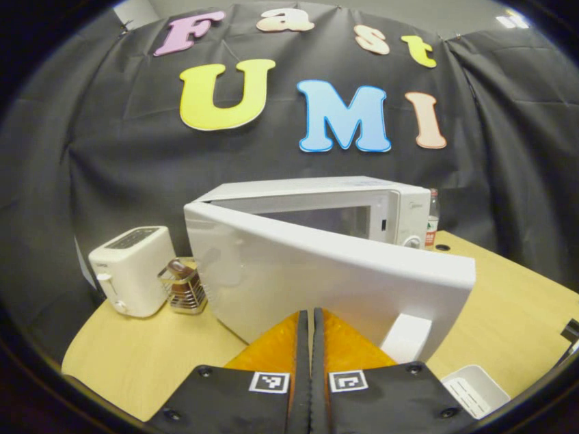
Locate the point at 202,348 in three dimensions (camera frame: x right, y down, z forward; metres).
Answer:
(-0.166, 0.272, 0.310)

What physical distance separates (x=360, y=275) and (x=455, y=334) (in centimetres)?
36.4

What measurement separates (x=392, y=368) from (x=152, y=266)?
0.504 m

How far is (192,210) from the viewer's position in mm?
282

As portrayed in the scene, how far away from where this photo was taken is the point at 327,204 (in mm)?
355

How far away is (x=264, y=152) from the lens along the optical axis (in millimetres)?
699

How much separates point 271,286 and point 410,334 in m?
0.130

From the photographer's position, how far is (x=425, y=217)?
37.3 cm

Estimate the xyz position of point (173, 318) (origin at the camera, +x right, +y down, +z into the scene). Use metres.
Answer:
(-0.263, 0.255, 0.390)

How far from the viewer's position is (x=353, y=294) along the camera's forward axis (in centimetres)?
13.2

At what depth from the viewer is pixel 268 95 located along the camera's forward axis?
655 millimetres

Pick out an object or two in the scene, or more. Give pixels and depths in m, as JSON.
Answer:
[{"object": "handle", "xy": [406, 337], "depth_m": 0.094}, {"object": "microwave", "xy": [341, 203], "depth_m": 0.359}, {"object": "door", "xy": [320, 285], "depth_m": 0.149}]

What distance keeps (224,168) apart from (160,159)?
0.228 m

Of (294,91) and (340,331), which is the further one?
(294,91)

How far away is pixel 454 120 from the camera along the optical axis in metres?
0.766

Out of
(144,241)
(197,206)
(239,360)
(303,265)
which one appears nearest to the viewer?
(239,360)

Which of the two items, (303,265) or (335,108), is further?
(335,108)

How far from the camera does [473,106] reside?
758 millimetres
